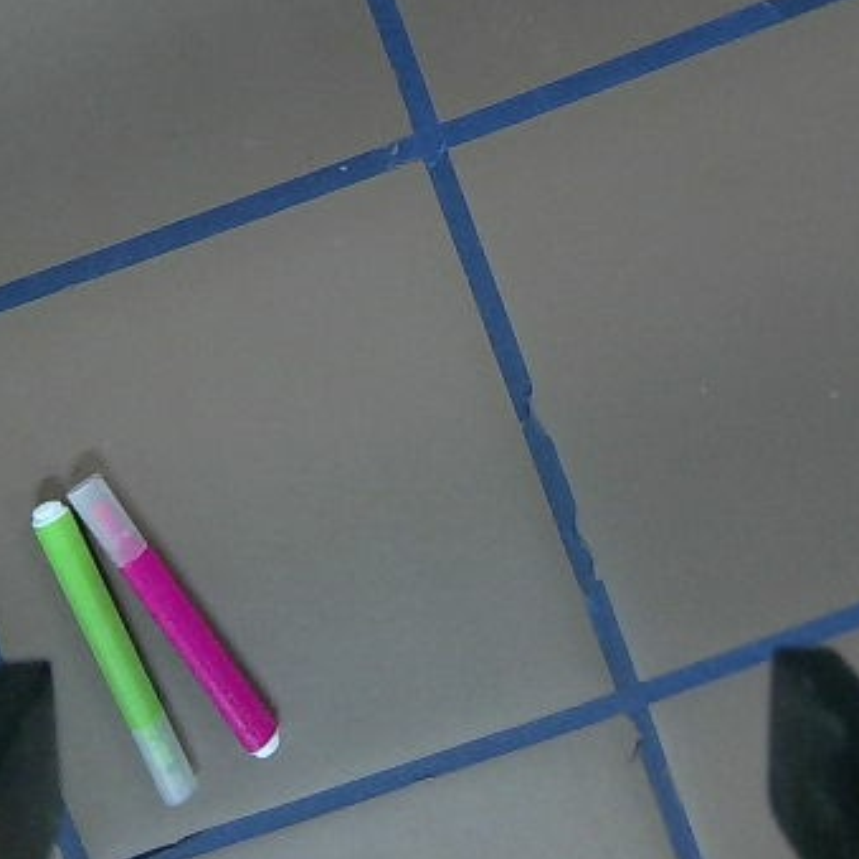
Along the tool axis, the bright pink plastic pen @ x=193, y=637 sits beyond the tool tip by 0.26 m.
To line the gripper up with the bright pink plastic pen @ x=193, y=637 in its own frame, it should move 0.06 m to the left and 0.11 m down.
